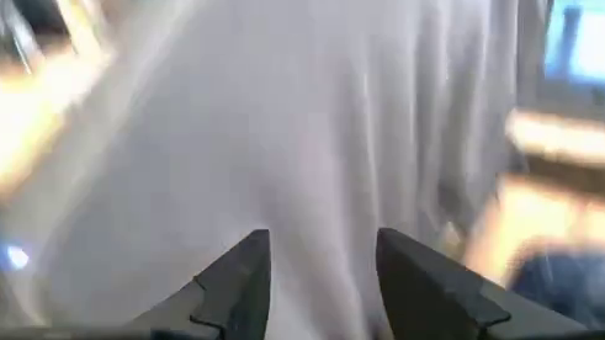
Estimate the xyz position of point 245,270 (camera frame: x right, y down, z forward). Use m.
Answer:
(-0.011, 0.020, 0.077)

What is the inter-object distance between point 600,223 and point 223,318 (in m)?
0.781

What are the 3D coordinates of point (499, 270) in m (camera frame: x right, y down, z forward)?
(0.315, 0.161, 0.639)

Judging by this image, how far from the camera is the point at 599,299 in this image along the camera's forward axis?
1.396 feet

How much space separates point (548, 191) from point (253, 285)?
810 mm

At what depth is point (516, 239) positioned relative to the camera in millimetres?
677

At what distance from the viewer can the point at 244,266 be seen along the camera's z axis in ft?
0.257

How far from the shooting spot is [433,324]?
74 mm

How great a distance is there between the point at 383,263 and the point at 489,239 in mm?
670

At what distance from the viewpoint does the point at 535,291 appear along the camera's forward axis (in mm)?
456

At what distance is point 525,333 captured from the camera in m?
0.056

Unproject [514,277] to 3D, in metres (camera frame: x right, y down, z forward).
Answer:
(0.260, 0.132, 0.490)

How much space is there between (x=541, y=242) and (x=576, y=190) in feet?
0.461

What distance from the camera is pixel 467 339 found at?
63 millimetres

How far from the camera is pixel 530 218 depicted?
704 millimetres

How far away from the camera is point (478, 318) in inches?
2.41

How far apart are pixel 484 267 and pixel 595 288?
8.53 inches
